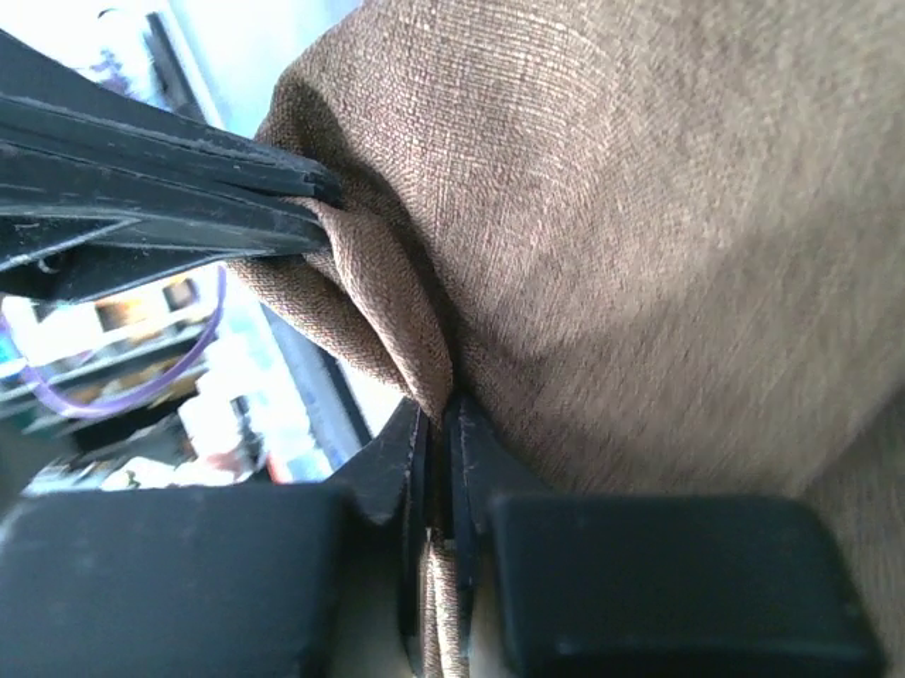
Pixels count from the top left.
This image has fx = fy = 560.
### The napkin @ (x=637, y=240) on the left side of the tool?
No.

